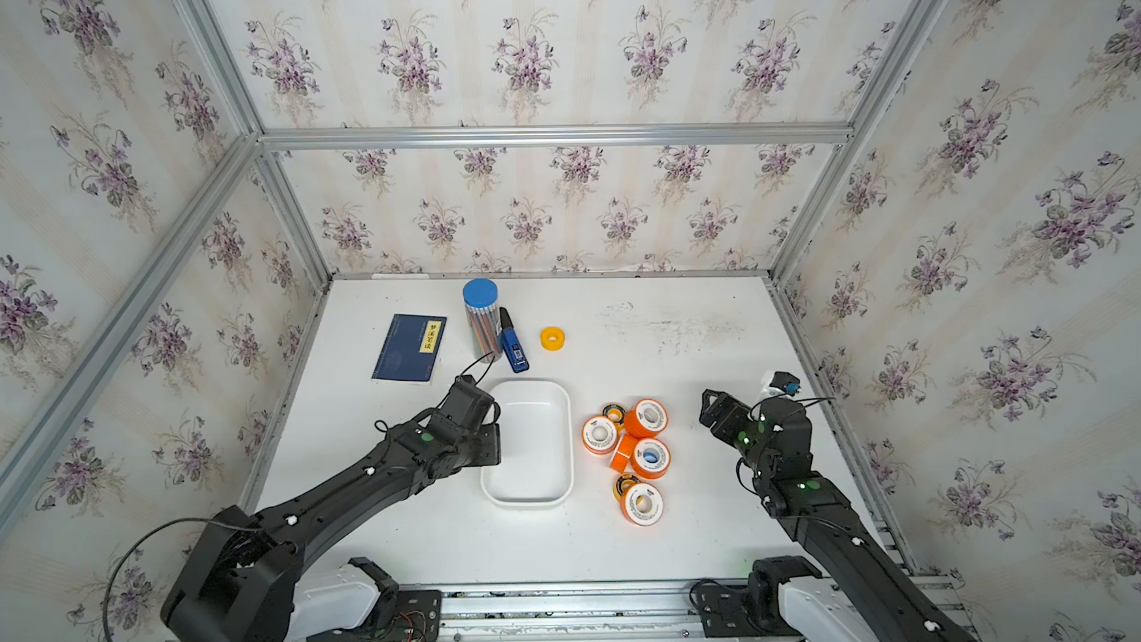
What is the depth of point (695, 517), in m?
0.852
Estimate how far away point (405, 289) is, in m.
1.257
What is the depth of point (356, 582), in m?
0.614
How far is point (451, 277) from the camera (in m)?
1.259
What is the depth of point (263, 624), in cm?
40.8
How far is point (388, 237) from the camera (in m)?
1.191
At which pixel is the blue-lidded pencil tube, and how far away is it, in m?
(481, 295), 0.936 m
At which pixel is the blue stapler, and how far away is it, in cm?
(515, 355), 103.0 cm
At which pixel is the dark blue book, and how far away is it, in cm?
(413, 342), 108.7 cm
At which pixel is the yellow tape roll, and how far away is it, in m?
(552, 339), 1.100 m
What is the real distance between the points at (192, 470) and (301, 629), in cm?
43.8
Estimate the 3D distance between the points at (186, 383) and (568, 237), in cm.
83.8
